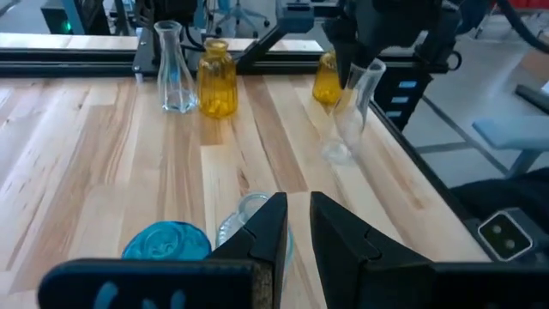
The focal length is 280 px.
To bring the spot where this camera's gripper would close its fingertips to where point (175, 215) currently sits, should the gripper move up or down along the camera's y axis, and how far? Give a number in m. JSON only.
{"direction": "down", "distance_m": 0.047}

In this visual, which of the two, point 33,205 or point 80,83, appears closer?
point 33,205

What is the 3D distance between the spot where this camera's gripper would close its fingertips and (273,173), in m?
0.27

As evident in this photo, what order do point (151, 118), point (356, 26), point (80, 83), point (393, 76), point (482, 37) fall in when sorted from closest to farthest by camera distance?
point (356, 26), point (151, 118), point (80, 83), point (393, 76), point (482, 37)

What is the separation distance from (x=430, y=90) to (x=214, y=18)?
7.330ft

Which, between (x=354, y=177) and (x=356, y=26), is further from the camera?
(x=354, y=177)

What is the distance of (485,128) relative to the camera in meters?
0.66

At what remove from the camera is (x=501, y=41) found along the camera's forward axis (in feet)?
11.32

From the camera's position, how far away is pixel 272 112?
1.586ft

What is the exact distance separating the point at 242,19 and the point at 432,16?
3001 mm

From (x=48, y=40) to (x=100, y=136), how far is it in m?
0.34

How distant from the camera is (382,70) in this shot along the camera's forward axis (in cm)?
32.6

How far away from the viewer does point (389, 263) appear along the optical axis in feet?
0.19

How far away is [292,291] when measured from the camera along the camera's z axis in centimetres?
27.0

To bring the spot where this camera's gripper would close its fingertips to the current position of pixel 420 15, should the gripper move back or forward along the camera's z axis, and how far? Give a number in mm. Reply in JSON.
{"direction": "forward", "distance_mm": 115}

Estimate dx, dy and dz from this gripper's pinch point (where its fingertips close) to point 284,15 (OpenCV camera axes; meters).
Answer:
(-0.003, -0.151, 0.148)

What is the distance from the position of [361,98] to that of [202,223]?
245mm

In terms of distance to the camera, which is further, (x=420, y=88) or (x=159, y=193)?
(x=420, y=88)

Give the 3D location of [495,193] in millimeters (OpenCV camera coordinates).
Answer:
(457, 76, 574)

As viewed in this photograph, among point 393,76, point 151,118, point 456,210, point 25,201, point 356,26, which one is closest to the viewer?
point 356,26

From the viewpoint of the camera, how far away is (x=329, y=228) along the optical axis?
79 mm

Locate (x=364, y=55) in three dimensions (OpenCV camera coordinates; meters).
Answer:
(0.097, -0.111, 0.302)

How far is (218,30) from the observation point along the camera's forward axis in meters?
2.94

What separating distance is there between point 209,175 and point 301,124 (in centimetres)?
18.4

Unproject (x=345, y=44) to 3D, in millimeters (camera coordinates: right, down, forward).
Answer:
(73, -120, 295)

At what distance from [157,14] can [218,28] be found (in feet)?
9.11

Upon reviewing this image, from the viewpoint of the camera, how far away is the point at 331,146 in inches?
17.18
